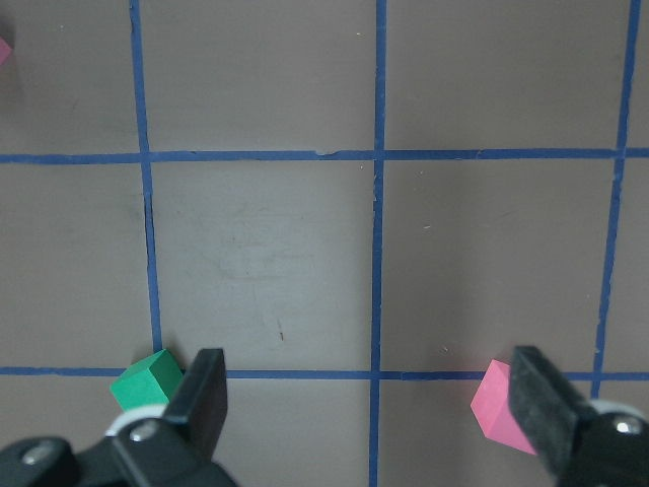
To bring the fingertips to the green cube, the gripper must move 8.0 inches left, 6.3 inches down and 11.2 inches forward.
